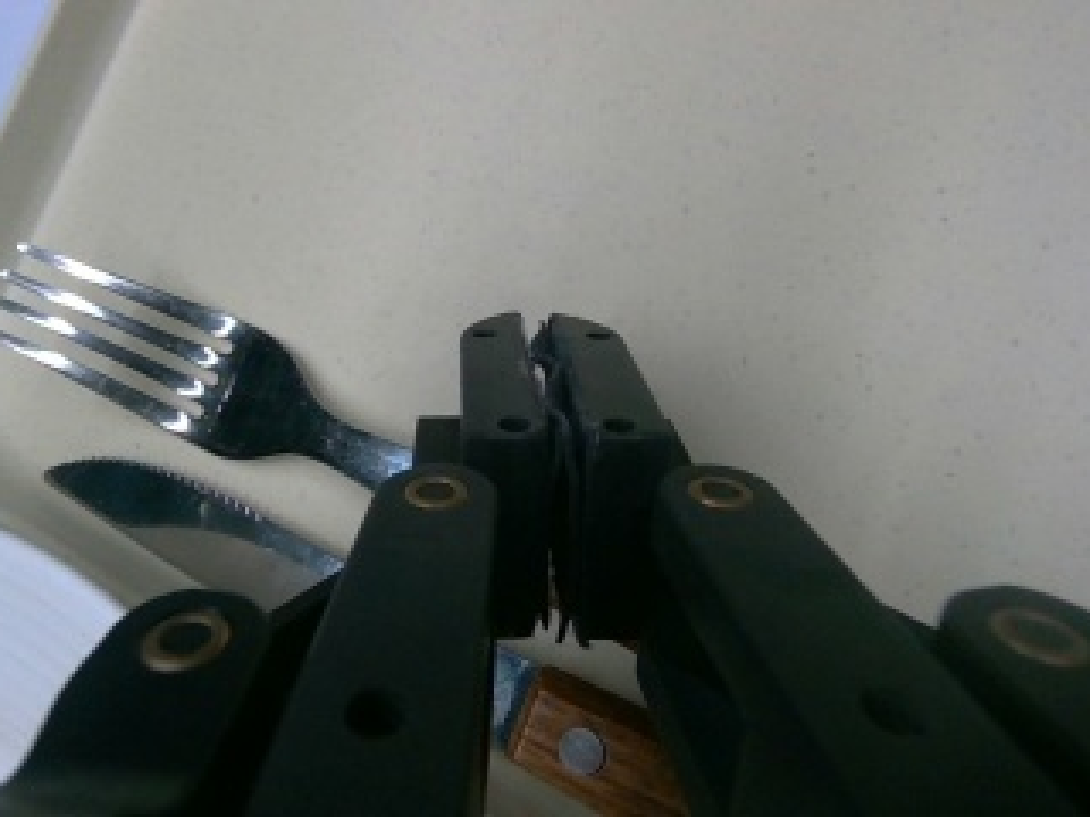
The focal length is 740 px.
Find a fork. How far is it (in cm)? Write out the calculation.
Location: (233, 399)
Edge pixels: (174, 429), (231, 317)
Span in pixels = √((231 - 174)² + (429 - 317)²) = 126 px
Actual span ≈ 2.3 cm
Distance from the camera = focal length · actual span / span in pixels = 740 · 2.3 / 126 = 13.5 cm
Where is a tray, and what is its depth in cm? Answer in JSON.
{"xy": [866, 205], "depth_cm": 10.4}
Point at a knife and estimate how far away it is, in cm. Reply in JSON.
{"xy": [570, 730], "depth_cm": 9.5}
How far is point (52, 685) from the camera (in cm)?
10.3
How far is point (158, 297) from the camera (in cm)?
13.8
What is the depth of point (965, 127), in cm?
10.1
